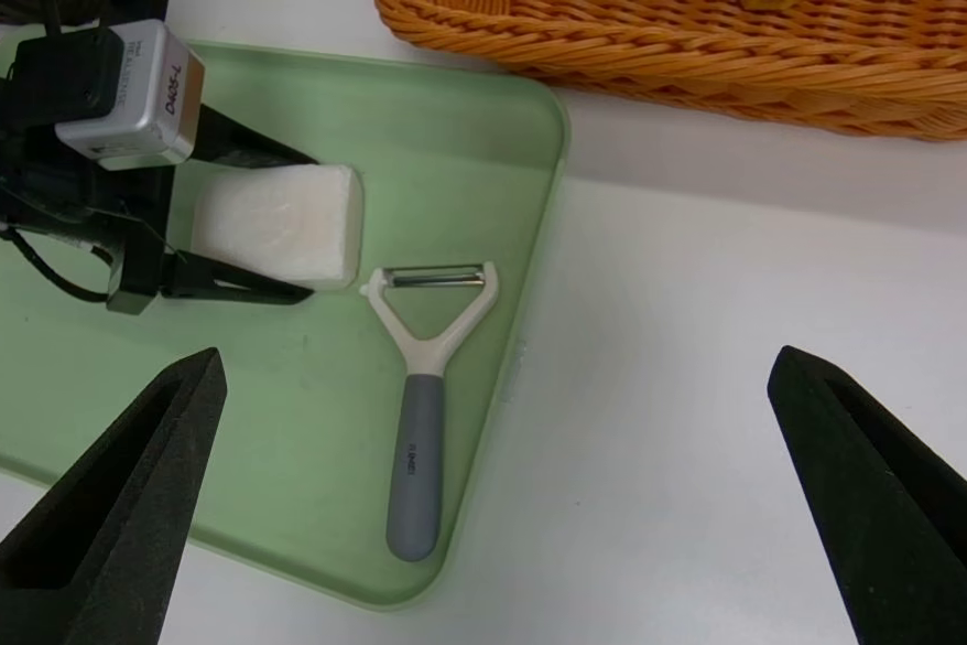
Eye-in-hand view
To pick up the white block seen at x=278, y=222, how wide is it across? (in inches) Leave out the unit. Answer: 2.3
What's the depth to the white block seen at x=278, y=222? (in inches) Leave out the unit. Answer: 14.0
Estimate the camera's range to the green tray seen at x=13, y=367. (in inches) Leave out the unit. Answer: 16.5
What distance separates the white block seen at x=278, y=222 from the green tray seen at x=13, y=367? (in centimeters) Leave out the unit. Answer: 19.4
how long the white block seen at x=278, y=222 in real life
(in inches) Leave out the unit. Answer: 3.5
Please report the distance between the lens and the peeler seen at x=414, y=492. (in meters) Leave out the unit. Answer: 0.323
